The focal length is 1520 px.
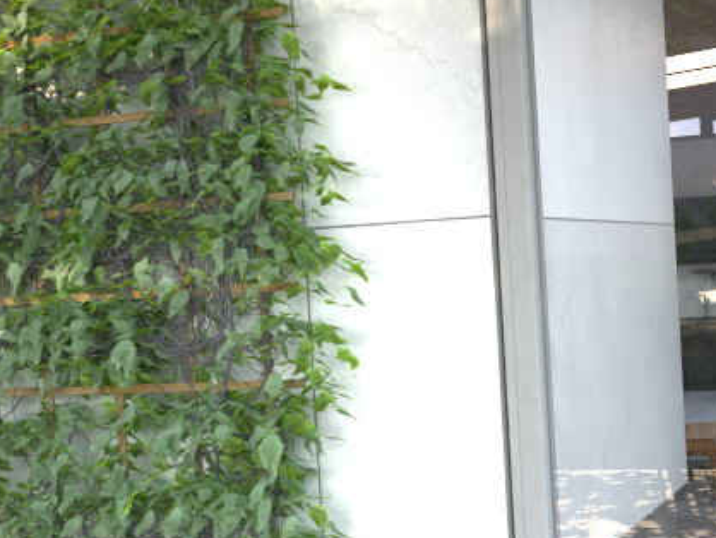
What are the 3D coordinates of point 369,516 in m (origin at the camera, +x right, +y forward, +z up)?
(0.03, 3.60, -0.59)

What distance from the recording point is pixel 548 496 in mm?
3420

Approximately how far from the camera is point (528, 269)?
341 centimetres

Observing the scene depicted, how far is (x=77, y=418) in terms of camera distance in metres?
3.73

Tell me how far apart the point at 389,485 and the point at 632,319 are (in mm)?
701

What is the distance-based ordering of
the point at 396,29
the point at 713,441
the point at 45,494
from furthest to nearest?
the point at 45,494 > the point at 396,29 > the point at 713,441

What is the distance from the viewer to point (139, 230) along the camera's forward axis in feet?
11.9

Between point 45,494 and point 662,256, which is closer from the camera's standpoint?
point 662,256

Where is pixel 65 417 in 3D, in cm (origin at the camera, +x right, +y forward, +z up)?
(-71, 371, -36)

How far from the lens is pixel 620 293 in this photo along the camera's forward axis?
3375 millimetres

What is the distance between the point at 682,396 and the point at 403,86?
958 mm

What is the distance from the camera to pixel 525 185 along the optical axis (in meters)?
3.41

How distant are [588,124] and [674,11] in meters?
0.31

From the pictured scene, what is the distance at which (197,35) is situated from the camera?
3553 millimetres

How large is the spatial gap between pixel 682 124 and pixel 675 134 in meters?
0.03

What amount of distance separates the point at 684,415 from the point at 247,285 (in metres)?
1.04

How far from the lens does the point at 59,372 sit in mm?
3785

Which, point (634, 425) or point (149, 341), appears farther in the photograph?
point (149, 341)

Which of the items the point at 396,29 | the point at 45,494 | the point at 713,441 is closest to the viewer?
the point at 713,441

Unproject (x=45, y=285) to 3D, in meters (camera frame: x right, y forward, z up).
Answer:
(-0.77, 3.77, -0.04)

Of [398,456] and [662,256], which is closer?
[662,256]

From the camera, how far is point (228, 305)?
3.56 meters

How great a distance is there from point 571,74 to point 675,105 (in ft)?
0.81
